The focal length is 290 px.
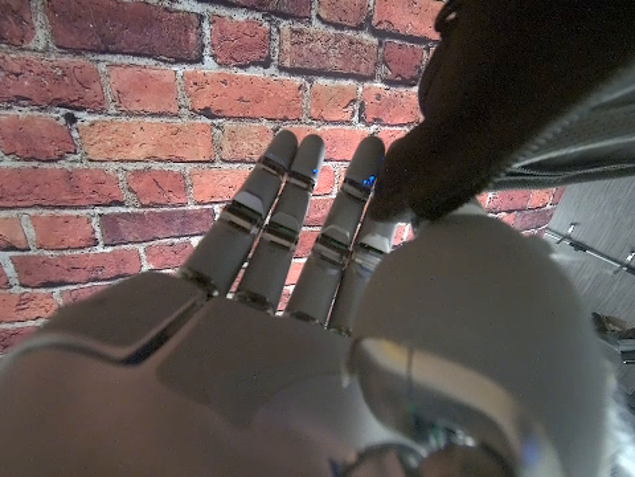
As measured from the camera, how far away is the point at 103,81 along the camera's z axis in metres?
0.435

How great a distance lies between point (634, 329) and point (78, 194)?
7.651 feet

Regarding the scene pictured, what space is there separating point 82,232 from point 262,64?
400 millimetres

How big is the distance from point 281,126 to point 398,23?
0.268 m

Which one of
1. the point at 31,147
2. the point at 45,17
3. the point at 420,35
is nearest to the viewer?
the point at 45,17

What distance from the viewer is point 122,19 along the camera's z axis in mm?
412

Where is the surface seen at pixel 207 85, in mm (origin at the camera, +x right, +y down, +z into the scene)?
(-173, -221, 475)

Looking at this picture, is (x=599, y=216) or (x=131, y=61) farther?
(x=599, y=216)

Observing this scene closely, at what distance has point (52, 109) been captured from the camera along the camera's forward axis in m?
0.436

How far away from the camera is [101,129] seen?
458 mm

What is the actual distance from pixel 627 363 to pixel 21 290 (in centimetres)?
247.8

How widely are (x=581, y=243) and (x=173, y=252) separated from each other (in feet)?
6.990

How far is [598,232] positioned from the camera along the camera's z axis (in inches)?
62.96

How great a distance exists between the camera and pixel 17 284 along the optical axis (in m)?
0.526

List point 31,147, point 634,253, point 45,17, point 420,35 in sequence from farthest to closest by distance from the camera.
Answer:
point 634,253 → point 420,35 → point 31,147 → point 45,17

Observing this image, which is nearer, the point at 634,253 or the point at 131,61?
the point at 131,61

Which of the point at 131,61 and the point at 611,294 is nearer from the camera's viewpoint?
the point at 131,61

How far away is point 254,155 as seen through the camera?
0.537 meters

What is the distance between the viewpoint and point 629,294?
58.97 inches

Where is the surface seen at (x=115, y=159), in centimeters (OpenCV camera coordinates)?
(-32.0, -11.4, 48.1)

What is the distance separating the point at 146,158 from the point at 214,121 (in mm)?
124

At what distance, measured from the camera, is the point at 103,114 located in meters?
0.451

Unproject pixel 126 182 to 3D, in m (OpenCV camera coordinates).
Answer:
(-0.314, -0.084, 0.497)
